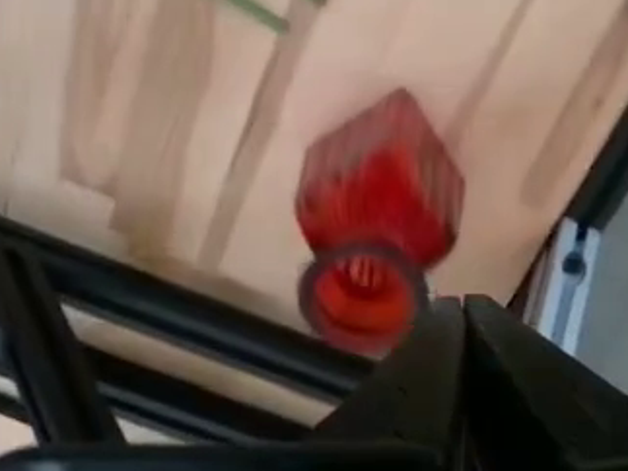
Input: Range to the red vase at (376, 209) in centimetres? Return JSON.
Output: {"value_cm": 19.9}
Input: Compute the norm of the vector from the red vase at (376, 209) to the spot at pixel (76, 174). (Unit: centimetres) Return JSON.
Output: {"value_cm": 16.5}
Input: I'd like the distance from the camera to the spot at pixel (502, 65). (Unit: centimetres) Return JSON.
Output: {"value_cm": 24.7}
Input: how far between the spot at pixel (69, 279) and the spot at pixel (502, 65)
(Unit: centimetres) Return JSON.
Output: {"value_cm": 21.7}
